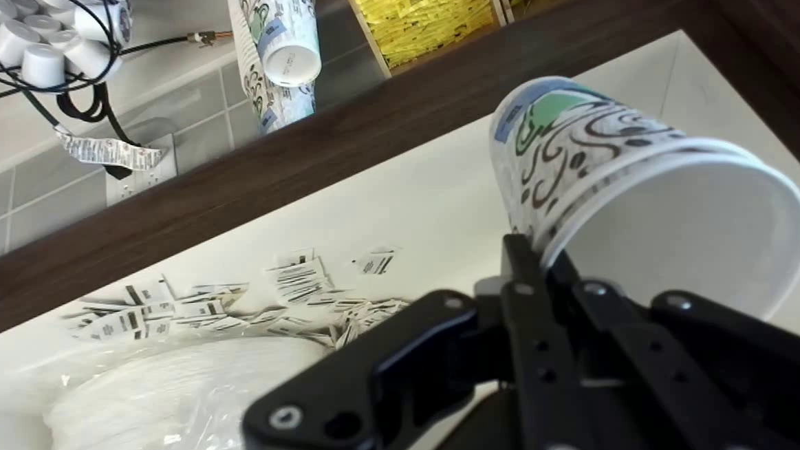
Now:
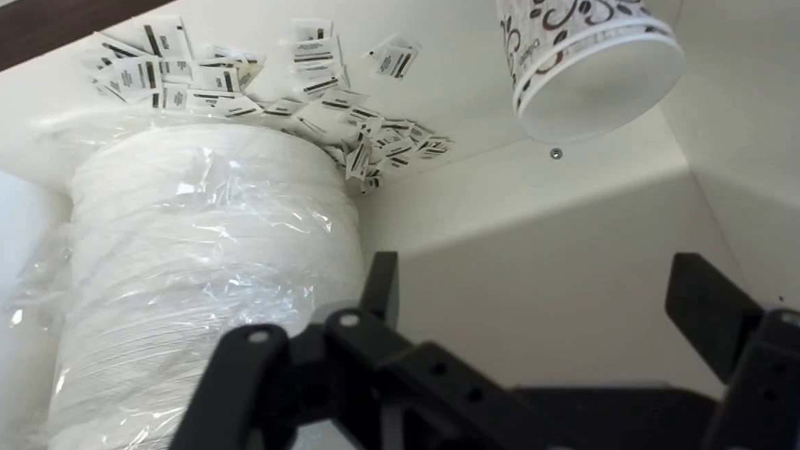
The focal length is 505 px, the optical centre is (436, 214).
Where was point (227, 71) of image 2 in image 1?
[210, 302]
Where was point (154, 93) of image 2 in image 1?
[136, 331]
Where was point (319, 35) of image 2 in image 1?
[301, 260]
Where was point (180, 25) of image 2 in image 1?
[162, 279]
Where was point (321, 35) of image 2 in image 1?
[303, 260]
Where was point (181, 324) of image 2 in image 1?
out of view
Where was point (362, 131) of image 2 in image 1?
[349, 316]
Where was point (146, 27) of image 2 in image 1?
[127, 287]
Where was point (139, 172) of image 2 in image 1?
[122, 412]
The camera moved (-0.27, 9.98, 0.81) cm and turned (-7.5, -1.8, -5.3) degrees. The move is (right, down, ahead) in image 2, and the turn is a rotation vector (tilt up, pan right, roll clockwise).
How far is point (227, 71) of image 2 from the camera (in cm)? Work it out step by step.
In image 1: (210, 302)
Lens distortion: small
Corrected for the turn = (210, 302) rotated by (7.5, 1.8, 5.3) degrees = (227, 215)
Parallax in y = 215 - 71 = 144 px
Pixels from centre = 215 - 214 = 1 px
Depth = (focal length * move down - pixels from centre * move ahead) / parallax = (505 * 9.98 - 1 * 0.81) / 144 = (5039.9 - 0.81) / 144 = 5039.09 / 144 = 35.0 cm
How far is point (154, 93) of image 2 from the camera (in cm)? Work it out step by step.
In image 1: (136, 331)
Lens distortion: small
Corrected for the turn = (136, 331) rotated by (7.5, 1.8, 5.3) degrees = (156, 235)
Parallax in y = 235 - 93 = 142 px
Pixels from centre = 235 - 214 = 21 px
Depth = (focal length * move down - pixels from centre * move ahead) / parallax = (505 * 9.98 - 21 * 0.81) / 142 = (5039.9 - 17.01) / 142 = 5022.89 / 142 = 35.4 cm
